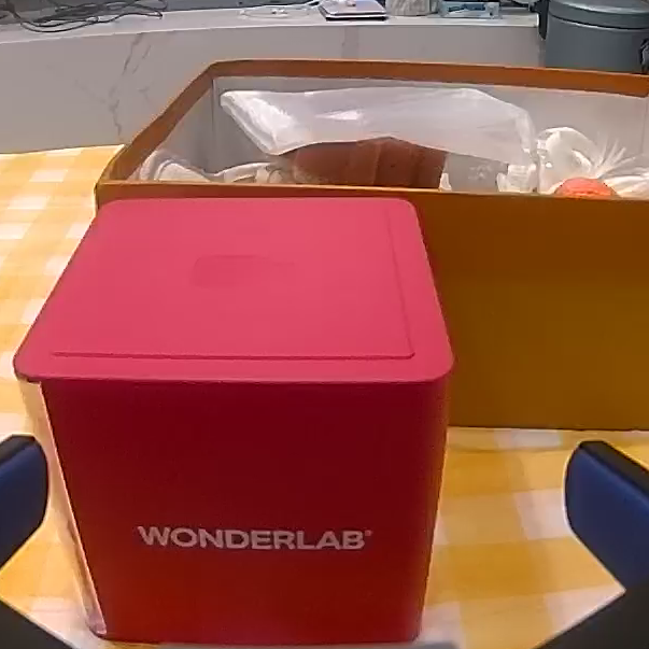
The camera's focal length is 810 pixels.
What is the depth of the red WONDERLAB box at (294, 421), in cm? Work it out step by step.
Real size ~ 11.1 cm
Edges: (33, 421), (446, 421)
Apparent size = 446 - 33 = 413 px
Distance from the camera = focal length * real size / apparent size = 810 * 11.1 / 413 = 21.8 cm
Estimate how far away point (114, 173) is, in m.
0.35
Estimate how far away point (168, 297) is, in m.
0.24
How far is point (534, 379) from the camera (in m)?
0.34
